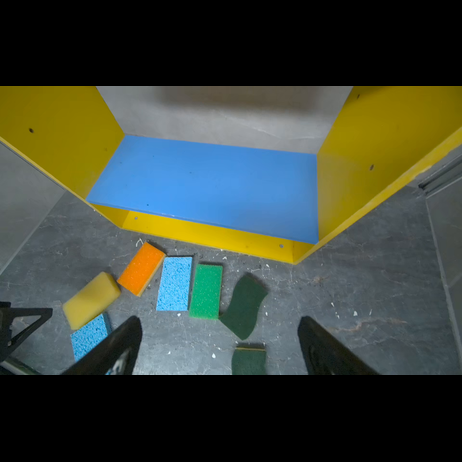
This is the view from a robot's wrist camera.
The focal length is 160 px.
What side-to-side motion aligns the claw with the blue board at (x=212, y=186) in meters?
0.015 m left
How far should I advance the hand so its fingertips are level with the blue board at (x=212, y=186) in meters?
0.291 m
